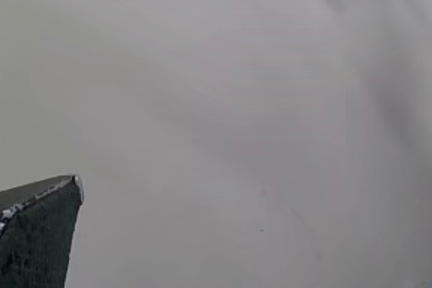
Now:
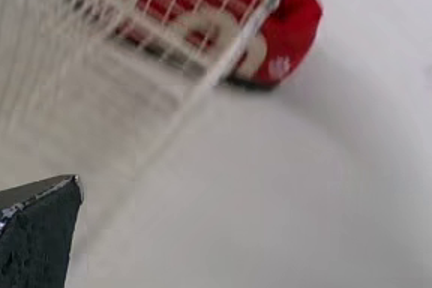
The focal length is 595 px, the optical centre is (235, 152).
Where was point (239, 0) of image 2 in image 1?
out of view
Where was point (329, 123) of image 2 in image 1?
out of view
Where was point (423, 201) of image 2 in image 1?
out of view
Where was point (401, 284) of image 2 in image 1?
out of view
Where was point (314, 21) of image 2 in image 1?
out of view
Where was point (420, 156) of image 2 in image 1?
out of view
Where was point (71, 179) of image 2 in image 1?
on the gripper
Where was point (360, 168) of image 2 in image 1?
out of view
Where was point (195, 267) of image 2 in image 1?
out of view
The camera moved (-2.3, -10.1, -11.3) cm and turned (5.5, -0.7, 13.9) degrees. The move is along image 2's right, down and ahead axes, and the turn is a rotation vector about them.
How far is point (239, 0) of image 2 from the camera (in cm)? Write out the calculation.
Match in image 1: out of view, so can't triangulate
Depth ≈ 35.0 cm
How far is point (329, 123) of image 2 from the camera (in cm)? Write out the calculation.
Match in image 1: out of view, so can't triangulate
Depth ≈ 41.3 cm
